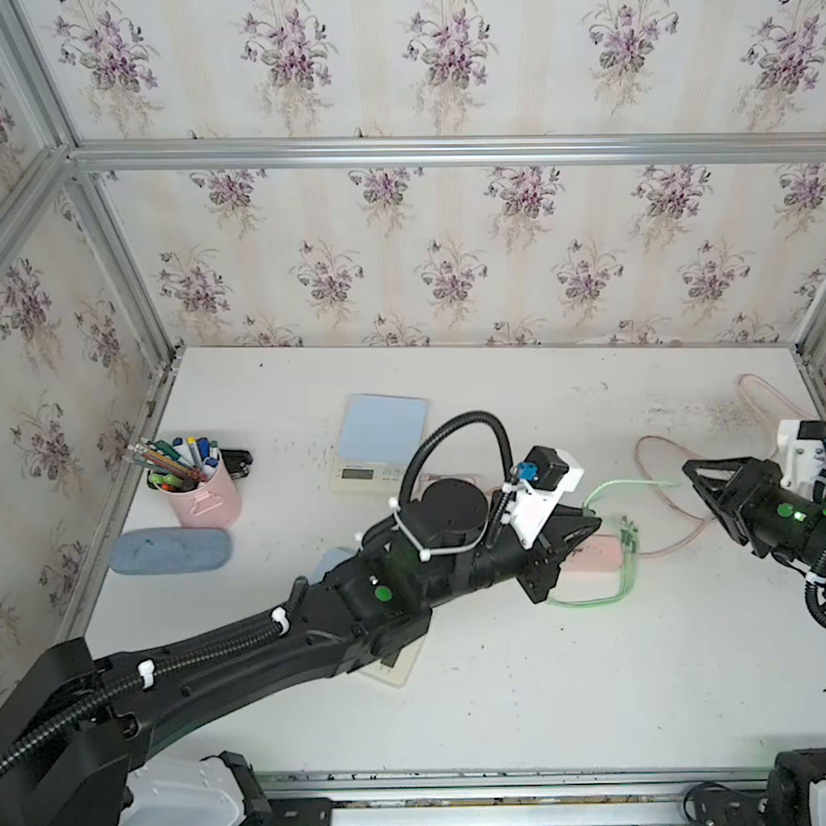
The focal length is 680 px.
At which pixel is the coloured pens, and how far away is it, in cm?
(179, 463), 94.0 cm
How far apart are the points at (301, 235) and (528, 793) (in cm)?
85.3
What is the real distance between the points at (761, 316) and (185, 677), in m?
1.117
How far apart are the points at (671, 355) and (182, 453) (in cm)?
83.2
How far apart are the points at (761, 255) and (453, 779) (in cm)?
92.3
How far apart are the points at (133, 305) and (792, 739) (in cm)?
115.1
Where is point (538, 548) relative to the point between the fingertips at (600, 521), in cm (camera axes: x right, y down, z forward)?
-7.1, 1.1, -8.1
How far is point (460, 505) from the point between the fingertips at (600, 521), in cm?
20.0
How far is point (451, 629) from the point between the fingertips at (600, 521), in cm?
30.7
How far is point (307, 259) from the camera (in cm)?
112.3
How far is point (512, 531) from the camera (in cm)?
63.5
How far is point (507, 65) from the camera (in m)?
0.912
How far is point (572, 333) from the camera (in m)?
1.243
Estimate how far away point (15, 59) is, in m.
0.833
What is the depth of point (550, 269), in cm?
114.6
